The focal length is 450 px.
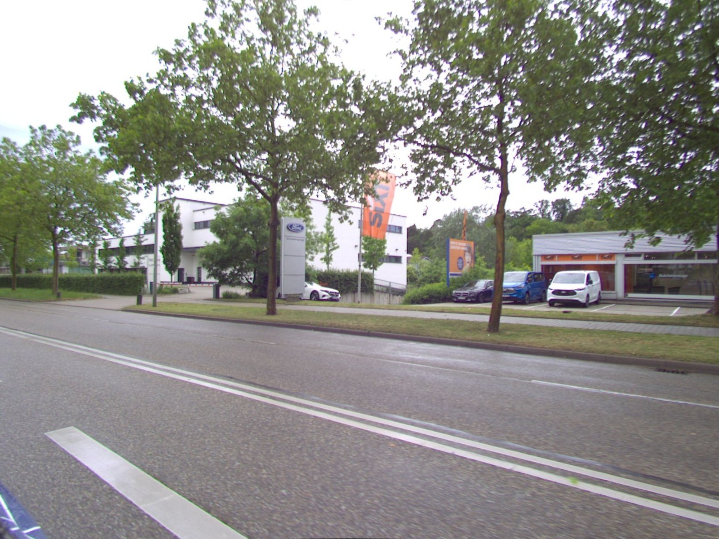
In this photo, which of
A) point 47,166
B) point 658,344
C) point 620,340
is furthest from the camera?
point 47,166

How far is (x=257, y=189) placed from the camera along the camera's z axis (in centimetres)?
2040

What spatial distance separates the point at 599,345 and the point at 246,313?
554 inches

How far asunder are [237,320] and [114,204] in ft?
74.3

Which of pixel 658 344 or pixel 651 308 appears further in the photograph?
pixel 651 308

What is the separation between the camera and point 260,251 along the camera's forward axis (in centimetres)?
2751

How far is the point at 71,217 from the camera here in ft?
123

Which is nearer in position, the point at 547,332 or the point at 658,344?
the point at 658,344

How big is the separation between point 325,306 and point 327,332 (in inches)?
336

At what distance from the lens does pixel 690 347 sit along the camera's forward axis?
9.62 metres

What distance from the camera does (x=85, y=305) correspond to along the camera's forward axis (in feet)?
89.9

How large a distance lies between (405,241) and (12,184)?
142 feet

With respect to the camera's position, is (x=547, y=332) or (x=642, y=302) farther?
(x=642, y=302)

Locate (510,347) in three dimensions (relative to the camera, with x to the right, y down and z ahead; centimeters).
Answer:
(348, 175, 1042)

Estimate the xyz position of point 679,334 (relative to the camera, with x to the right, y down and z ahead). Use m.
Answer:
(8.20, 1.62, 11.66)

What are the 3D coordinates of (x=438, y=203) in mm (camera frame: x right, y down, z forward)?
(3134, -2545, 17896)

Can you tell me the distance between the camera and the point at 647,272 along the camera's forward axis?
33416 mm

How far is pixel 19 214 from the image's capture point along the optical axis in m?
28.2

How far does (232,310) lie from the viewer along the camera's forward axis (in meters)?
21.2

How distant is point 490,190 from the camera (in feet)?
54.0

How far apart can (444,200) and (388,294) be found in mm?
21609

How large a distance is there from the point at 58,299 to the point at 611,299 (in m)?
36.9

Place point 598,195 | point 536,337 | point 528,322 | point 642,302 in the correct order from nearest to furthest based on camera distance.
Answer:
point 536,337 < point 528,322 < point 598,195 < point 642,302
